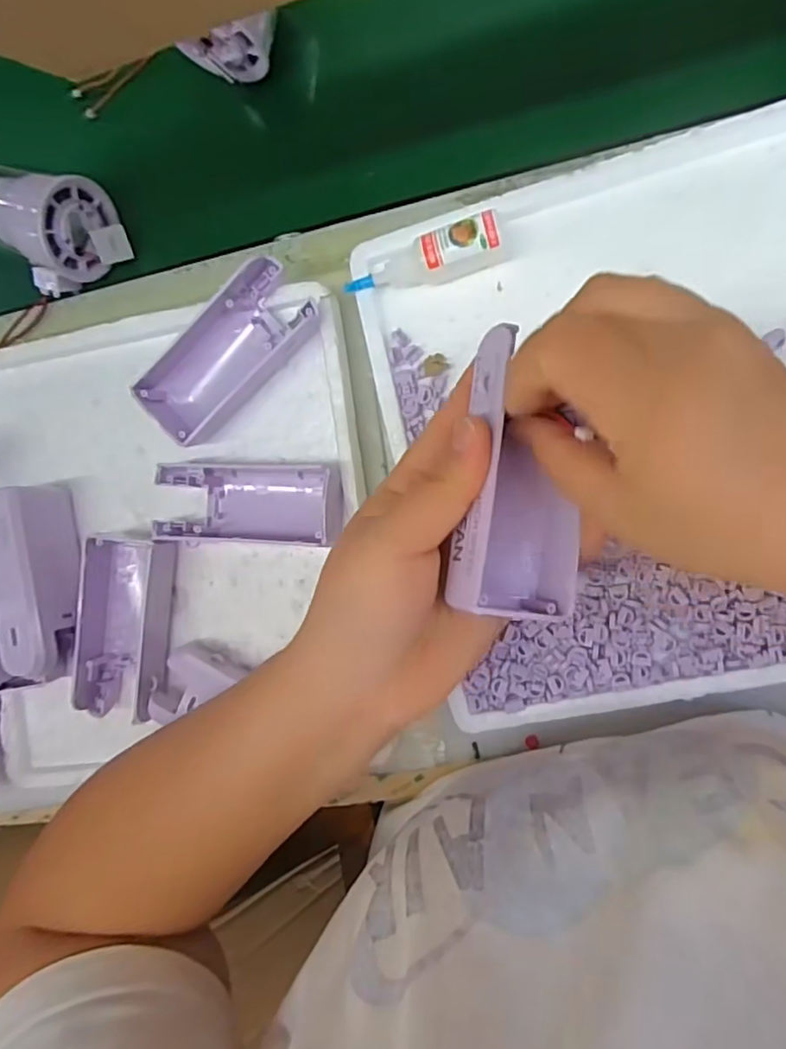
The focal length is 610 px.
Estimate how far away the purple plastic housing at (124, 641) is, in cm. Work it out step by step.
Opposite edges: (149, 537), (134, 722)
Real size ≈ 10.9 cm
Size in the image = √((149 − 134)² + (722 − 537)²) = 186 px
Depth = focal length × real size / size in the image = 610 × 10.9 / 186 = 35.7 cm
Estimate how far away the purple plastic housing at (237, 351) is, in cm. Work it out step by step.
Opposite edges: (282, 266), (144, 409)
Real size ≈ 11.1 cm
Size in the image = √((282 − 144)² + (409 − 266)²) = 199 px
Depth = focal length × real size / size in the image = 610 × 11.1 / 199 = 34.0 cm
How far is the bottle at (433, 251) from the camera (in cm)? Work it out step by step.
Opposite edges: (344, 290), (500, 232)
Real size ≈ 8.8 cm
Size in the image = √((500 − 344)² + (290 − 232)²) = 166 px
Depth = focal length × real size / size in the image = 610 × 8.8 / 166 = 32.3 cm
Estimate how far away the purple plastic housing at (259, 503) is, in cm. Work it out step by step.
Opposite edges: (153, 521), (342, 524)
Real size ≈ 10.6 cm
Size in the image = √((342 − 153)² + (524 − 521)²) = 189 px
Depth = focal length × real size / size in the image = 610 × 10.6 / 189 = 34.2 cm
